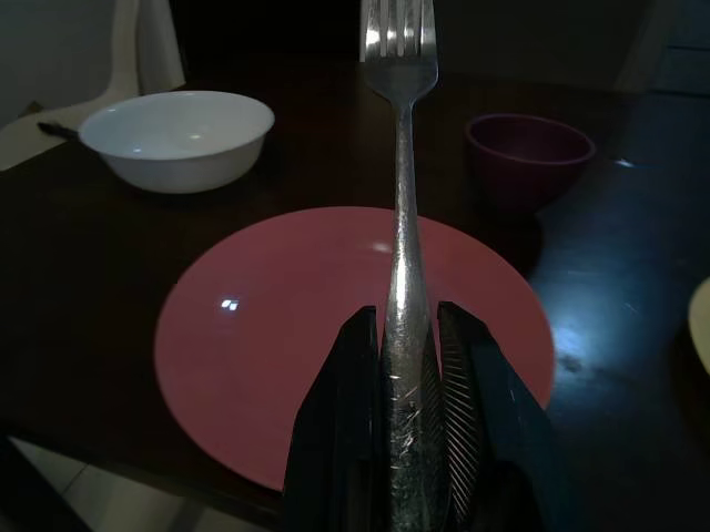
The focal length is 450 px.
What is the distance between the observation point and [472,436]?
2.76 inches

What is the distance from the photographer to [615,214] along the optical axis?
0.379 meters

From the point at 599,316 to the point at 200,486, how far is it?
9.61 inches

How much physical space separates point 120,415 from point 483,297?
0.204m

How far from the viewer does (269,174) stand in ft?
1.375

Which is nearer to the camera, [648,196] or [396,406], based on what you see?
[396,406]

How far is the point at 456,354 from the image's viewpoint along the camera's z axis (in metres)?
0.085

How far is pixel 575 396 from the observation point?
0.759 feet

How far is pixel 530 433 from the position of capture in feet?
0.223

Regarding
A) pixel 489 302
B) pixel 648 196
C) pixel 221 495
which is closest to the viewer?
pixel 221 495

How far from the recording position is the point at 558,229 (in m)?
0.360

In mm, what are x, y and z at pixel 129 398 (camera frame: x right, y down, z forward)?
(-114, 69, 224)

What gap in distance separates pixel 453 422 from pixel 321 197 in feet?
1.060

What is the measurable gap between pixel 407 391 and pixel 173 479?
15.4 centimetres

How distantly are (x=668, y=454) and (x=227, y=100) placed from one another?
44.2cm

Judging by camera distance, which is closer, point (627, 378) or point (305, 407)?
point (305, 407)

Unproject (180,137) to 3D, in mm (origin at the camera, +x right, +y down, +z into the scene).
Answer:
(-175, -123, 444)

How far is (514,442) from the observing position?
0.066 m

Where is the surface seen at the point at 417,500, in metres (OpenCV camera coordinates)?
(0.010, 0.039, 0.073)

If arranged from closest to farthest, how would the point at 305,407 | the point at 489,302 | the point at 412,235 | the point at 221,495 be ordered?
the point at 305,407, the point at 412,235, the point at 221,495, the point at 489,302

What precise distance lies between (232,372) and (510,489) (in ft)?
0.611

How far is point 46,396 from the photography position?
0.749 feet

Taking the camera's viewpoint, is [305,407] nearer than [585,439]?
Yes
